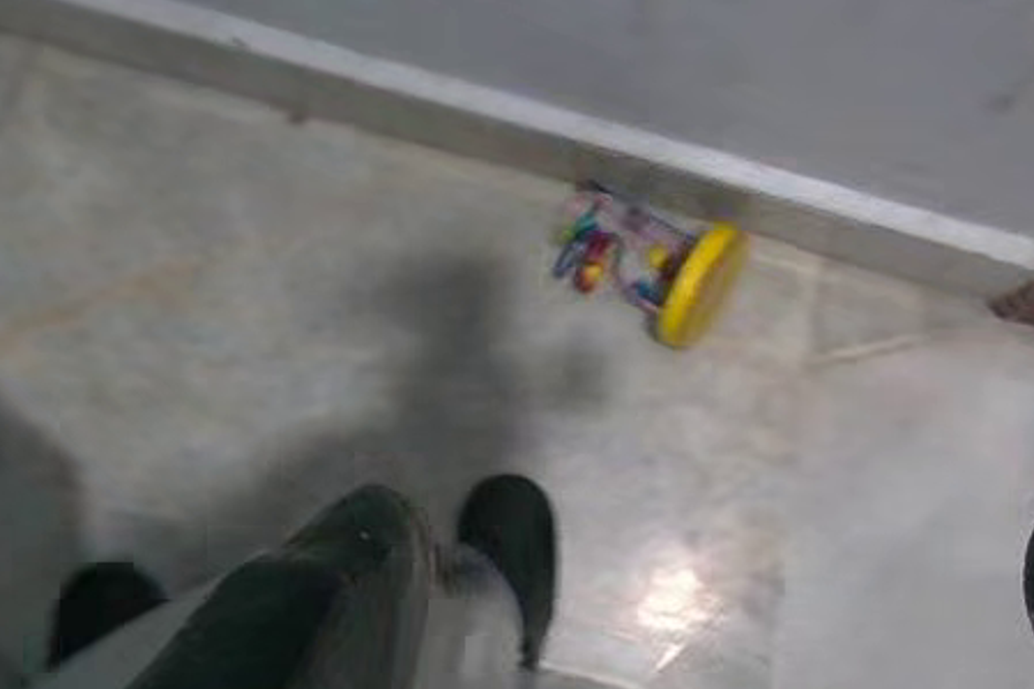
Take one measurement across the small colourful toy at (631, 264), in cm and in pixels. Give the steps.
Real size: about 11.9 cm
Opposite edges: (563, 243), (728, 294)
Size in the image = sqrt((728 - 563)^2 + (294 - 243)^2) = 173 px
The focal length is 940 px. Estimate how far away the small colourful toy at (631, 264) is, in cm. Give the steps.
Distance from the camera = focal length * real size / size in the image = 940 * 11.9 / 173 = 64.7 cm
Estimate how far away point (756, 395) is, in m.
0.652
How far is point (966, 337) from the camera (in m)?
0.661
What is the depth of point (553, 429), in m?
0.645
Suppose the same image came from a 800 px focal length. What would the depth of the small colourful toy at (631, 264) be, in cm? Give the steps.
Distance from the camera = focal length * real size / size in the image = 800 * 11.9 / 173 = 55.0 cm
